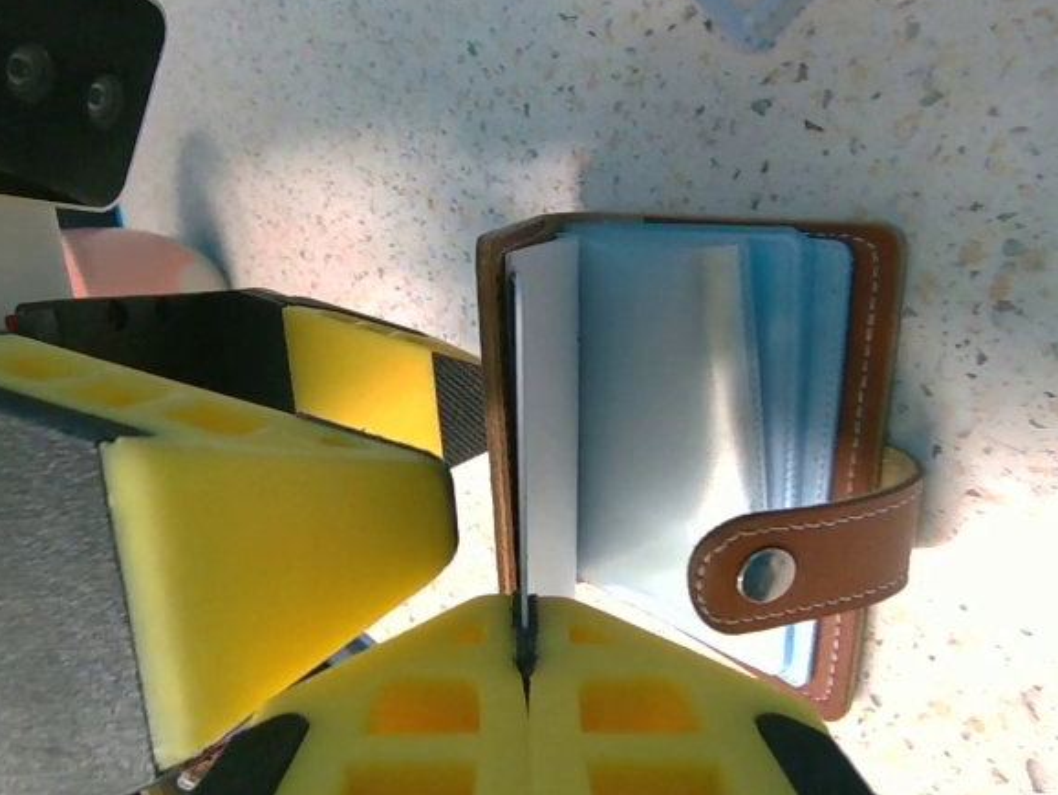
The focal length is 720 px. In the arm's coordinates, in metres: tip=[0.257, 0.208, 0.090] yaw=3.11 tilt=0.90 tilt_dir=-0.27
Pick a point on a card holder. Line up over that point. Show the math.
Card holder: at (848, 543)
Going straight down, the gripper lands at: (698, 545)
Offset right in the image ≈ 0.015 m
Offset up in the image ≈ -0.001 m
Image right, in the arm's axes = (cos(yaw), sin(yaw)) = (cos(3.11), sin(3.11)) = (-1.000, 0.032)
Image up, in the arm's axes = (-sin(yaw), cos(yaw)) = (-0.032, -1.000)
Move = offset right * image right + offset up * image up = 0.015 * (-1.000, 0.032) + (-0.001) * (-0.032, -1.000) = (-0.015, 0.001) m
New position = tip + move = (0.257, 0.208) + (-0.015, 0.001) = (0.242, 0.209) m
Distance to move = sqrt((-0.015)^2 + 0.001^2) = 0.015 m
Lined up to begin with (within 0.02 m)? 0.015 < 0.02, so yes
